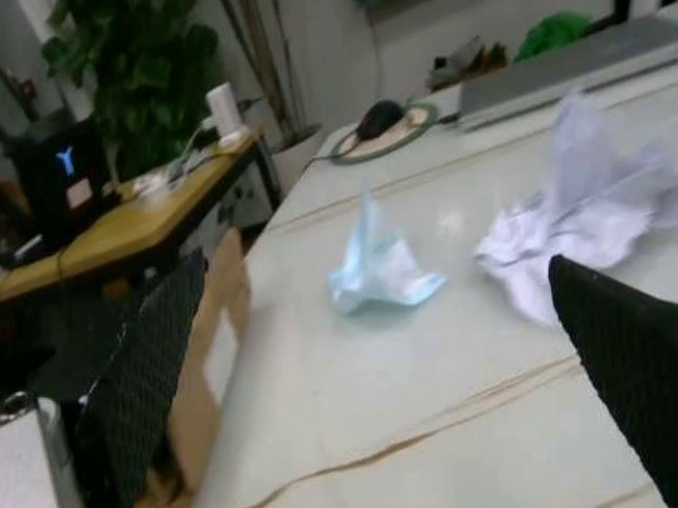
What distance is point <245, 5> from the camera at in millimeters? Tell me briefly. The z-distance from the camera to point <245, 5> is 2157 mm.
Please estimate how far point <282, 475> lies from point <547, 470>. Give it in millimeters. Tell me briefly. As the crow flies, point <282, 475> to point <547, 470> is 167 mm.
Which has the lower depth value, point <477, 110> or point <205, 421>? Tell me briefly. Between point <477, 110> and point <205, 421>, the one that comes first in depth is point <205, 421>.
